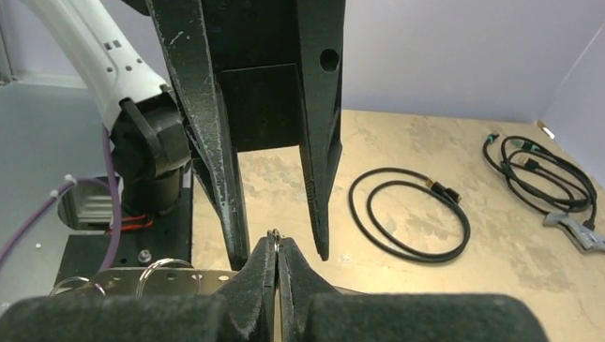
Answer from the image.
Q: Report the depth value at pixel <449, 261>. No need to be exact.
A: That's 526 millimetres.
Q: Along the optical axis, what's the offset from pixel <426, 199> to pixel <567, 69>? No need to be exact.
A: Close to 231 millimetres.
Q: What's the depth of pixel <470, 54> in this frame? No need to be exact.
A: The depth is 771 millimetres.
